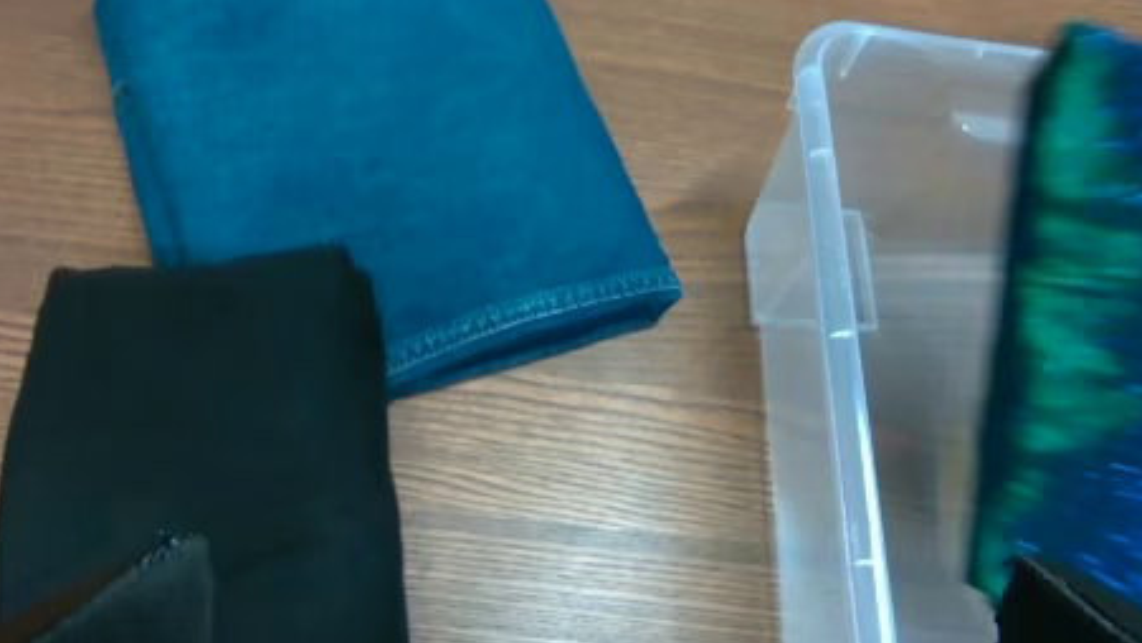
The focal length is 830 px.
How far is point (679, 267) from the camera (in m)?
0.46
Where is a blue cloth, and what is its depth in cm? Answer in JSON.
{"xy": [353, 107], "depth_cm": 40.3}
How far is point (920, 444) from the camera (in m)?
0.43
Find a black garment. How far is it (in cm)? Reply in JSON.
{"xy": [201, 398], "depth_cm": 31.3}
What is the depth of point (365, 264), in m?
0.37
